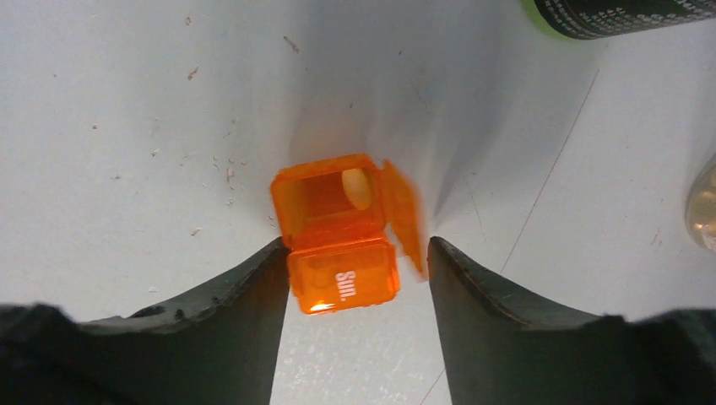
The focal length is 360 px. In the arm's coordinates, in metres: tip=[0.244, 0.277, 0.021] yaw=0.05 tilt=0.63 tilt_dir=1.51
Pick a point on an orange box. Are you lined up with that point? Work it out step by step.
Orange box: pixel (341, 197)
Spot straight below the gripper: (359, 245)
Error right in the picture ≈ -0.008 m
Error up in the picture ≈ 0.021 m
Picture right, in the arm's axes = (cos(yaw), sin(yaw)) = (cos(0.05), sin(0.05)) = (0.999, 0.050)
Picture up, in the arm's axes = (-sin(yaw), cos(yaw)) = (-0.050, 0.999)
Move = error right * picture right + error up * picture up = -0.008 * (0.999, 0.050) + 0.021 * (-0.050, 0.999) = (-0.009, 0.021) m
Target = tip + move = (0.244, 0.277) + (-0.009, 0.021) = (0.235, 0.298) m
Length of the move = sqrt((-0.009)^2 + 0.021^2) = 0.023 m
Lined up (within 0.02 m)? 0.023 >= 0.02, so no
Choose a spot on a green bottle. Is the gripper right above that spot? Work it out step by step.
Green bottle: pixel (572, 18)
Spot straight below the gripper: (359, 245)
Error right in the picture ≈ 0.068 m
Error up in the picture ≈ 0.083 m
Picture right, in the arm's axes = (cos(yaw), sin(yaw)) = (cos(0.05), sin(0.05)) = (0.999, 0.050)
Picture up, in the arm's axes = (-sin(yaw), cos(yaw)) = (-0.050, 0.999)
Move = error right * picture right + error up * picture up = 0.068 * (0.999, 0.050) + 0.083 * (-0.050, 0.999) = (0.064, 0.086) m
Target = tip + move = (0.244, 0.277) + (0.064, 0.086) = (0.308, 0.363) m
Length of the move = sqrt(0.064^2 + 0.086^2) = 0.107 m
Lined up (within 0.02 m)? 0.107 >= 0.02, so no
